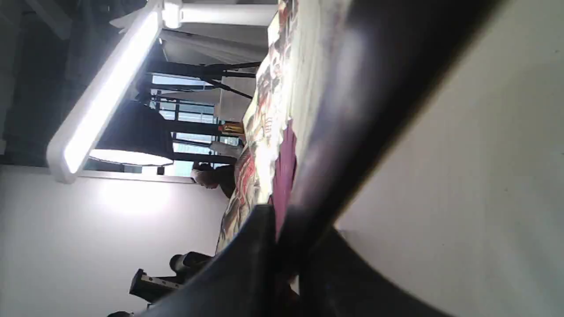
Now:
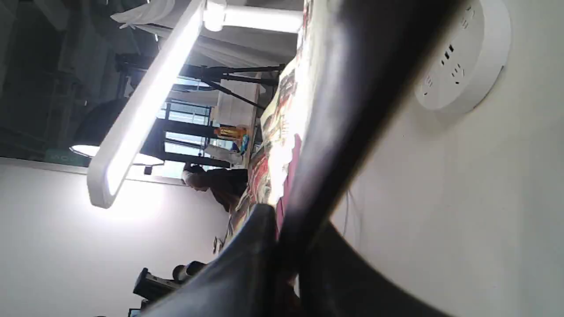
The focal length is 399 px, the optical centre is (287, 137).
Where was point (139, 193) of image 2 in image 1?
[147, 192]
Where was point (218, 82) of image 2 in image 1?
[219, 79]
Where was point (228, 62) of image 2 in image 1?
[226, 59]
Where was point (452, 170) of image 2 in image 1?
[409, 143]
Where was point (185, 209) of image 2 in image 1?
[196, 207]
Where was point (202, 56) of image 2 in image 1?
[199, 54]
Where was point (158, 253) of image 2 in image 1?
[172, 251]
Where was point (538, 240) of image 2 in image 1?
[471, 198]
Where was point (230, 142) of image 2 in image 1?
[236, 139]
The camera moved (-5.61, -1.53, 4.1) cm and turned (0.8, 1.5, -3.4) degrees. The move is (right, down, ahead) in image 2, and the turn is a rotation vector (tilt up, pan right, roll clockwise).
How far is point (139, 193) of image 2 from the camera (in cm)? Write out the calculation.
In image 1: (147, 192)
Lens distortion: small
Corrected for the turn = (147, 192) rotated by (-0.8, -1.5, 3.4) degrees = (132, 189)
Parallax in x = 132 - 139 = -7 px, too small to triangulate
Depth by eye: about 438.7 cm
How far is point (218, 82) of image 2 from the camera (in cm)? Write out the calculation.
In image 1: (219, 79)
Lens distortion: small
Corrected for the turn = (219, 79) rotated by (-0.8, -1.5, 3.4) degrees = (212, 80)
Parallax in x = 212 - 218 = -6 px, too small to triangulate
Depth by eye: about 295.6 cm
